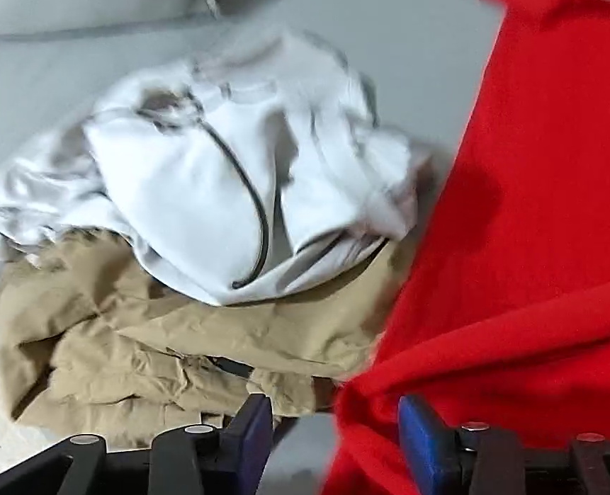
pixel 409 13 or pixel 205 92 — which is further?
pixel 409 13

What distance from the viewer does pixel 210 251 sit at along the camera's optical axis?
0.963 ft

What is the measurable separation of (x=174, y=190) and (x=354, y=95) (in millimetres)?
210

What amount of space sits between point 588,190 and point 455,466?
0.318 meters

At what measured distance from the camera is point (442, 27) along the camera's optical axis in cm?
50.0

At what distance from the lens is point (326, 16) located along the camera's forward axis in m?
0.571

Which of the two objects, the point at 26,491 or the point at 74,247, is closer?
the point at 26,491

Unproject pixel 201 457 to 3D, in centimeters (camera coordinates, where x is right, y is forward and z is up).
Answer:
(-2.0, 9.0, -3.8)

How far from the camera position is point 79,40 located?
2.480ft

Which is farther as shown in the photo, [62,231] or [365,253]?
[62,231]

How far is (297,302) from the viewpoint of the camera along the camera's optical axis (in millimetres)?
285

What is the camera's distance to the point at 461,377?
244mm

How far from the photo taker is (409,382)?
0.239 metres

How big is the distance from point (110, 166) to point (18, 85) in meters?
0.560

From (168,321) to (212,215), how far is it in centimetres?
6.7

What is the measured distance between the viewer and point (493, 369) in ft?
0.801

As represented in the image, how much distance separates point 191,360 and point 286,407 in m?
0.065

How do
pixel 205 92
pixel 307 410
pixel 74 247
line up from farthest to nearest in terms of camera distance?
pixel 205 92 > pixel 74 247 > pixel 307 410

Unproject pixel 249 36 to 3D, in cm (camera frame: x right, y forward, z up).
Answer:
(-7.1, 60.9, 25.9)

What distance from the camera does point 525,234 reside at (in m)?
0.332

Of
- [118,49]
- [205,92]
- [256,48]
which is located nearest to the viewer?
[205,92]

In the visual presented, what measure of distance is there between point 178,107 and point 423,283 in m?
0.230

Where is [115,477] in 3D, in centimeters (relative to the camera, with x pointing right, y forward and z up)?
(-3.4, 8.2, -4.0)
